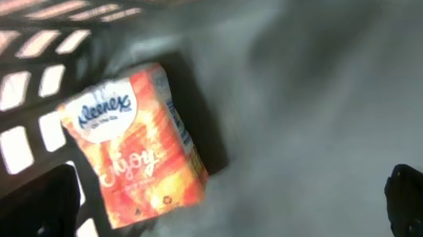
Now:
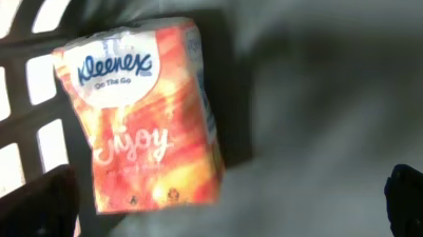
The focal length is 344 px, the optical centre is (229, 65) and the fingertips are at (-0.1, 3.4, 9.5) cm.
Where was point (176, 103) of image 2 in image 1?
[155, 127]
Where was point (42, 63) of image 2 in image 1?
[51, 120]
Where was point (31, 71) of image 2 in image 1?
[43, 125]
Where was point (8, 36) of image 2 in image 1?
[23, 102]
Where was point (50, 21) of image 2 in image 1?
[51, 86]
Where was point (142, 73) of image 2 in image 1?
[125, 109]
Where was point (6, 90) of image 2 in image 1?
[28, 142]
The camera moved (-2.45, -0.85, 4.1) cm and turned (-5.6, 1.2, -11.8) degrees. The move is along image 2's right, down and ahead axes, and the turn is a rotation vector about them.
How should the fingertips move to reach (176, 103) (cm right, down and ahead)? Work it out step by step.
Match in image 1: (155, 127)
Lens distortion: small
Corrected for the turn = (155, 127) rotated by (5.6, -1.2, 11.8) degrees = (141, 76)
Parallax in x = 141 - 176 = -35 px
Pixels from centre = 141 - 229 = -88 px
Depth = (focal length * move right - pixels from centre * move ahead) / parallax = (344 * (-2.45) - (-88) * 4.1) / (-35) = (-842.8 - (-360.8)) / (-35) = -482 / (-35) = 13.8 cm
Right of the camera = (x - centre x) * depth / focal length = (176 - 229) * 13.8 / 344 = -2.1 cm
Down from the camera = (y - centre y) * depth / focal length = (103 - 65) * 13.8 / 344 = 1.5 cm
Offset = (right, down, depth) - fingertips = (-2.1, 1.5, 13.8) - (-0.1, 3.4, 9.5) = (-2.0, -1.9, 4.3) cm
If I closed now, would that point be between the fingertips? no
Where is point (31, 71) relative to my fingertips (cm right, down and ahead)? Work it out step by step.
Match in image 1: (43, 125)
Lens distortion: small
Corrected for the turn = (43, 125) rotated by (5.6, -1.2, 11.8) degrees = (30, 52)
Parallax in y = 52 - 71 = -19 px
Pixels from centre = 52 - 65 = -13 px
Depth = (focal length * move down - pixels from centre * move ahead) / parallax = (344 * (-0.85) - (-13) * 4.1) / (-19) = (-292.4 - (-53.3)) / (-19) = -239.1 / (-19) = 12.6 cm
Right of the camera = (x - centre x) * depth / focal length = (31 - 229) * 12.6 / 344 = -7.3 cm
Down from the camera = (y - centre y) * depth / focal length = (71 - 65) * 12.6 / 344 = 0.2 cm
Offset = (right, down, depth) - fingertips = (-7.3, 0.2, 12.6) - (-0.1, 3.4, 9.5) = (-7.2, -3.2, 3.1) cm
If I closed now, would that point be between the fingertips? no
